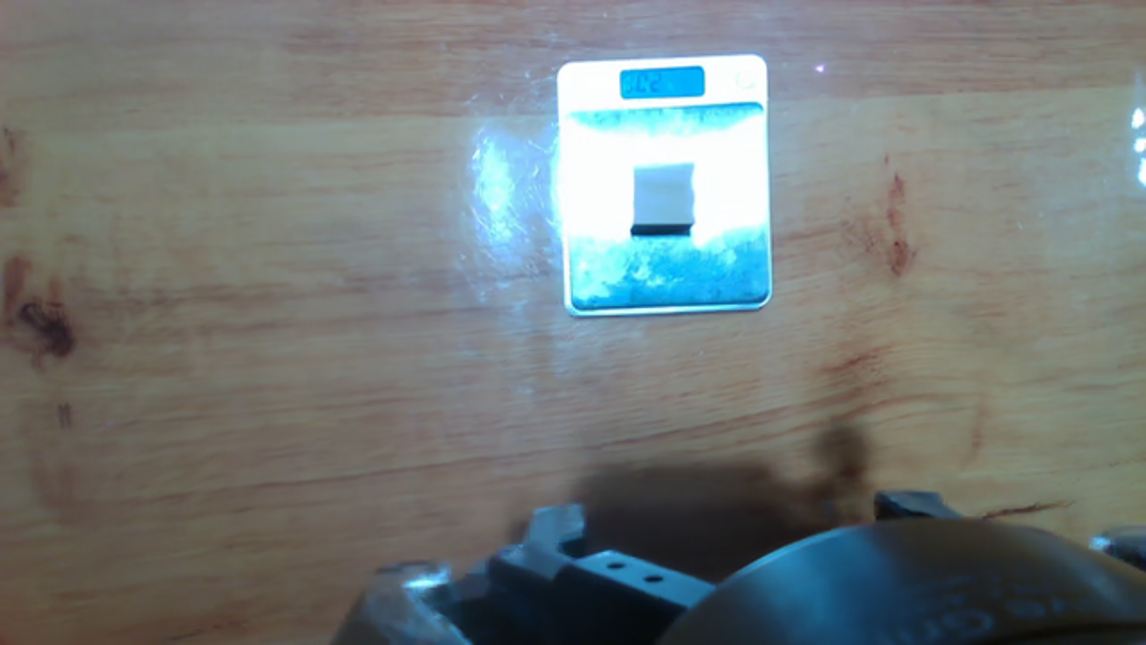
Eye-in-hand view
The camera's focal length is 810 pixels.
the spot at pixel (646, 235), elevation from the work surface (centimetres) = 1.7
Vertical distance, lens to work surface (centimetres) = 42.5
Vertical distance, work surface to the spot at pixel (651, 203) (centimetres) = 3.9
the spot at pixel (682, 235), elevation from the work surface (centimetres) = 1.6
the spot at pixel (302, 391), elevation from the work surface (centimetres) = 0.0
